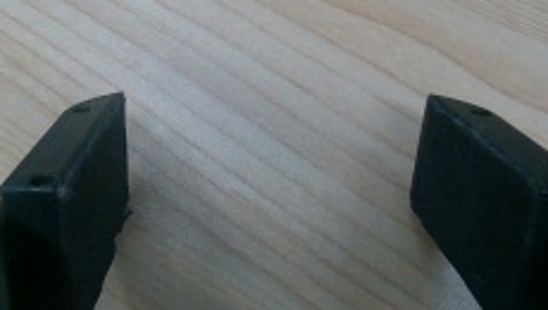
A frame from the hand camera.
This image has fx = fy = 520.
Operator: I want to know how far the point at (401, 103) is from the camera. Use cm. Digits only.
Robot: 12.0
Operator: Now determine: the point at (475, 113) or the point at (210, 29), which is farther from the camera?
Robot: point at (210, 29)
Operator: Along the viewing direction, how far away is the point at (137, 308) in cm? Digits only.
Robot: 9.6
Operator: What distance separates the point at (456, 249) from the camera in cm? Digits only.
Robot: 8.5
